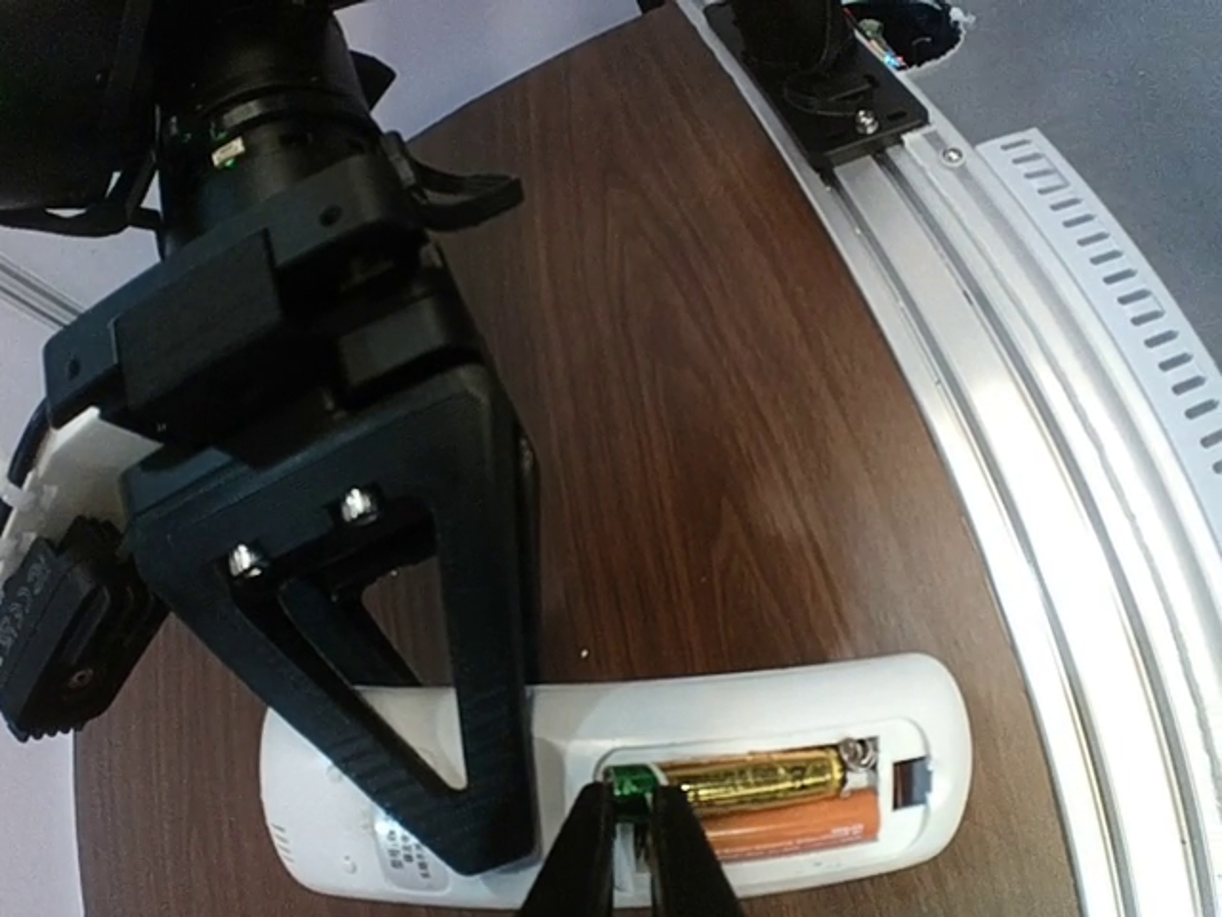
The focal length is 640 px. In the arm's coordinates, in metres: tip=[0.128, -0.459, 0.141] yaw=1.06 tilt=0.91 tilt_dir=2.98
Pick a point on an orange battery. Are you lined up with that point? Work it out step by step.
Orange battery: pixel (825, 822)
Spot straight below the gripper: (633, 810)
Gap right in the image ≈ 0.028 m
Gap up in the image ≈ -0.005 m
Image right, in the arm's axes = (cos(yaw), sin(yaw)) = (cos(1.06), sin(1.06)) = (0.489, 0.872)
Image up, in the arm's axes = (-sin(yaw), cos(yaw)) = (-0.872, 0.489)
Move = gap right * image right + gap up * image up = 0.028 * (0.489, 0.872) + (-0.005) * (-0.872, 0.489) = (0.018, 0.022) m
Goal = tip + move = (0.128, -0.459) + (0.018, 0.022) = (0.146, -0.437) m
Distance to move = sqrt(0.018^2 + 0.022^2) = 0.028 m
Lined up (within 0.02 m)? 0.028 >= 0.02, so no
